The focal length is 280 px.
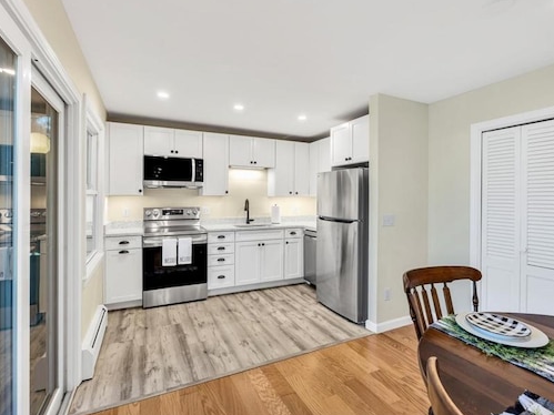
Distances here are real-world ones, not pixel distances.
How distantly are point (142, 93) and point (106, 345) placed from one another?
96.3 inches

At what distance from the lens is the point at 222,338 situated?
2680mm

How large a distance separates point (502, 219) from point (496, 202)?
16cm

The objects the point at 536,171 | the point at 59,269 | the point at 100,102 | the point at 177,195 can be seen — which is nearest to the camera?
the point at 59,269

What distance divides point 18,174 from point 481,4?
2408 millimetres

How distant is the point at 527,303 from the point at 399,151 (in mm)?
1749

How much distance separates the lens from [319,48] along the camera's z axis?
194 centimetres

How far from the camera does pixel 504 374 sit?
0.96 m

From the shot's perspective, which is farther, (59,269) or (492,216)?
(492,216)

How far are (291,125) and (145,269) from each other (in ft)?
8.97

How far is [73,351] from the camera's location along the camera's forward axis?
1935 mm

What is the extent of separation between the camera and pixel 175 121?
12.8ft

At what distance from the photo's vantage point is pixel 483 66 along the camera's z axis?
2.21 m

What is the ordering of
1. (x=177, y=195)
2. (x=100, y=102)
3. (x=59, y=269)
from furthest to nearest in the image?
(x=177, y=195) → (x=100, y=102) → (x=59, y=269)

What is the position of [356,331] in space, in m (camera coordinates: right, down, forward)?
(0.82, 1.26, 2.87)

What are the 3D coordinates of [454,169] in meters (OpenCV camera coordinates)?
(1.87, -0.41, 2.89)

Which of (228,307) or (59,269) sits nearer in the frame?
(59,269)

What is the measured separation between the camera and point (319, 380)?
6.93 ft

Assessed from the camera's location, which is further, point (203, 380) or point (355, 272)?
point (355, 272)

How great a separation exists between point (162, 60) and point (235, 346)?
2.51 m

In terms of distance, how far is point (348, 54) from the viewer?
6.67ft

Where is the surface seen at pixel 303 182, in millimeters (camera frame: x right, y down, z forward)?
(449, -434, 4653)

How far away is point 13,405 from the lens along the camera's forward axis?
112 cm
